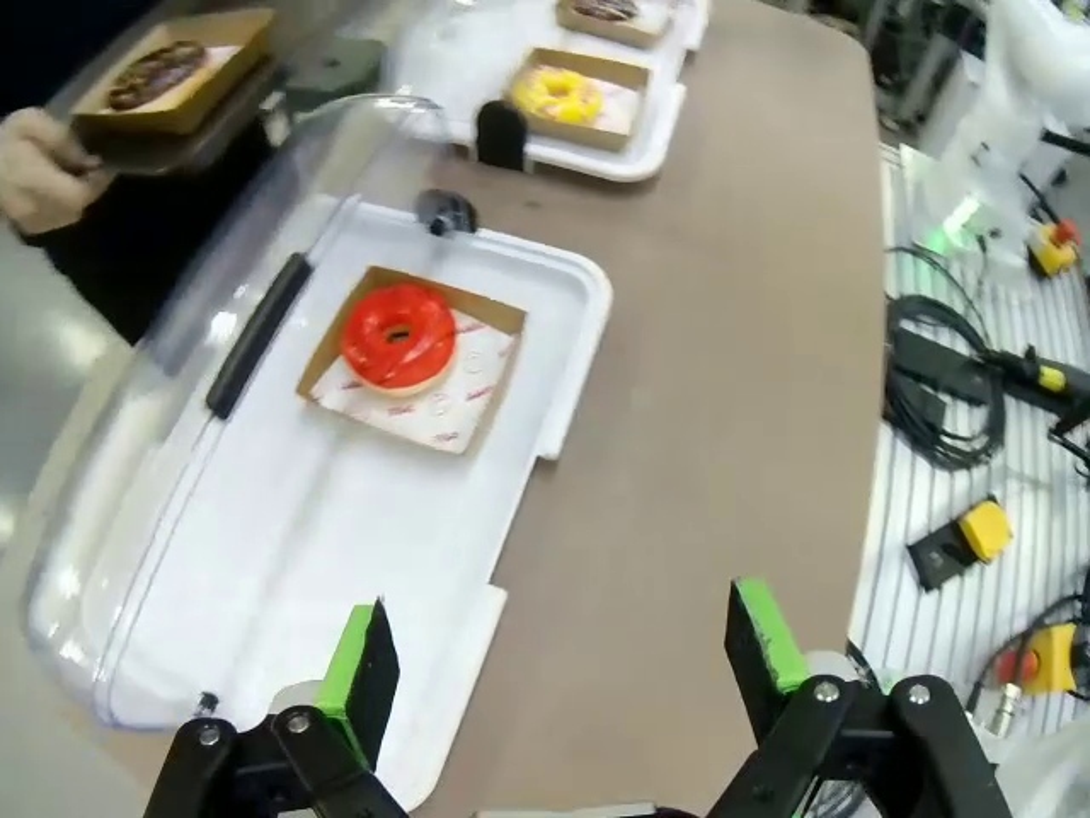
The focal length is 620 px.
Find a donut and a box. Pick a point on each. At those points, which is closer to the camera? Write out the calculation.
Donut: pixel (399, 333), depth ~ 47.6 cm
Box: pixel (625, 75), depth ~ 62.4 cm
Comparison: 47.6 < 62.4
Closer to the camera: donut
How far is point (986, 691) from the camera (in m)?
0.484
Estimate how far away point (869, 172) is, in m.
0.614
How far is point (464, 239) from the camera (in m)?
0.512
